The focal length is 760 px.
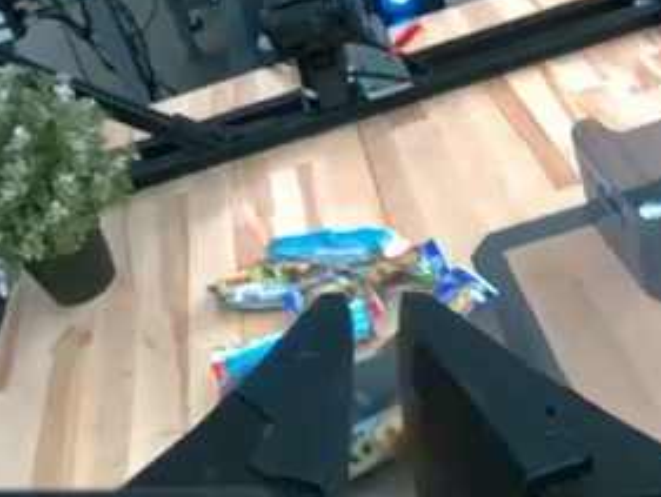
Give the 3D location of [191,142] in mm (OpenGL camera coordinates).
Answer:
(-148, 113, -809)

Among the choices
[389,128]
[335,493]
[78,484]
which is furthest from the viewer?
[389,128]

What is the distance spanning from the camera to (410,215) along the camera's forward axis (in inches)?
26.51

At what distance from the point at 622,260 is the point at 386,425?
22.3cm

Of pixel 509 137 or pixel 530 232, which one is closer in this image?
pixel 530 232

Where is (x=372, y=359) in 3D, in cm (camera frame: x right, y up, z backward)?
(2.9, -7.5, -53.7)

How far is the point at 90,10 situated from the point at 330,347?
6.064ft

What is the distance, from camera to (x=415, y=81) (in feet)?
2.62

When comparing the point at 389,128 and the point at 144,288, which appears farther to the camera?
the point at 389,128

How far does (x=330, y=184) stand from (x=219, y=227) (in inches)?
4.47

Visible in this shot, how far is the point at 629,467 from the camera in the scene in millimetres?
63

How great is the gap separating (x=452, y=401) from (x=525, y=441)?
0.050 feet

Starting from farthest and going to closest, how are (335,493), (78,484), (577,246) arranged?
(577,246), (78,484), (335,493)

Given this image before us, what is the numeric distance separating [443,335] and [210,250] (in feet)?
2.08

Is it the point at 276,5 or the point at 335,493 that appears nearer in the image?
the point at 335,493

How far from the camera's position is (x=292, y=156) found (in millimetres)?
790

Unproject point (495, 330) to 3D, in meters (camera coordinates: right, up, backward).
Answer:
(0.117, -0.058, -0.554)

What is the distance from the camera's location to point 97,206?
2.008 feet

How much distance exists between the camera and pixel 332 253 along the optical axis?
2.071 ft

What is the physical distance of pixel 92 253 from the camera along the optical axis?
0.68 m

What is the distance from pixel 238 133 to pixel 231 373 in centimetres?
32.9

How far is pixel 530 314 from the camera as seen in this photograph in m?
0.56

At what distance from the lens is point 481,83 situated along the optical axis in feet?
2.62
